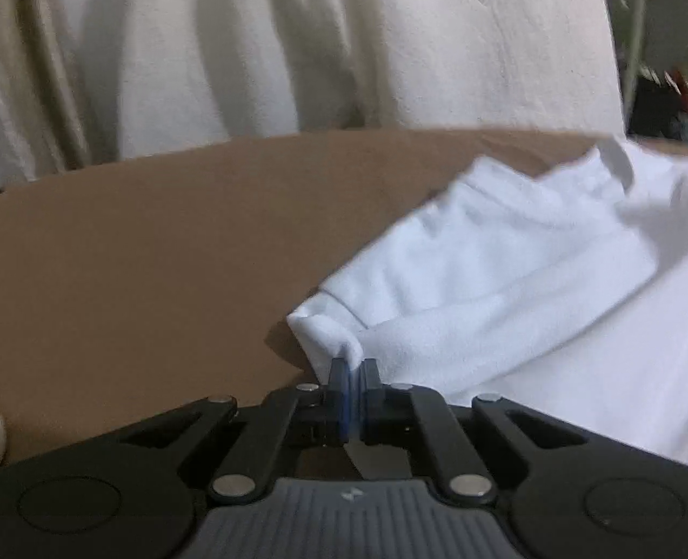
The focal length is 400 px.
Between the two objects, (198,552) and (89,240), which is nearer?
(198,552)

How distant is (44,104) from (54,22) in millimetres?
205

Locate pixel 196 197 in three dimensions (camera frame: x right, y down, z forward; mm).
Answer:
(-115, -64, 298)

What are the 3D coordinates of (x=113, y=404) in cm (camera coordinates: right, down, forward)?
(-11.1, 6.0, 16.6)

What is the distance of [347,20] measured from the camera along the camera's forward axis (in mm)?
427

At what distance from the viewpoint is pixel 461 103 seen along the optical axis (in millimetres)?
465

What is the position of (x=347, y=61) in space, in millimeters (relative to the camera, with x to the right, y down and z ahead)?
(4, -277, 464)

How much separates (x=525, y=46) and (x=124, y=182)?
50.6 cm

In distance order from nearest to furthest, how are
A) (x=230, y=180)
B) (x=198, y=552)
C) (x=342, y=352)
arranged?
1. (x=198, y=552)
2. (x=342, y=352)
3. (x=230, y=180)

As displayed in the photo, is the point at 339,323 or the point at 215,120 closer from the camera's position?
the point at 339,323

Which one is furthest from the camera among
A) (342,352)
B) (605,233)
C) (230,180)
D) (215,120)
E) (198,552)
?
(215,120)

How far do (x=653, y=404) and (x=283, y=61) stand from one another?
527mm

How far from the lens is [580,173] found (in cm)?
27.6

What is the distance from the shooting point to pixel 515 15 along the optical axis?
418mm

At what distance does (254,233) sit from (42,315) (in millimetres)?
157

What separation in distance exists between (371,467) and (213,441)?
7.1cm

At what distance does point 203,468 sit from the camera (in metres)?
0.07

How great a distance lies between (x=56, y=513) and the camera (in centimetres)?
4.5

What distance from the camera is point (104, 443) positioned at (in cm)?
6.6

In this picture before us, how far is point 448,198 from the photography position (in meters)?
0.23

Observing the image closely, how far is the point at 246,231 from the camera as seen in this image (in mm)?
261

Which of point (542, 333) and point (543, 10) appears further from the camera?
point (543, 10)

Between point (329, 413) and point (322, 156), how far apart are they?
0.27 m
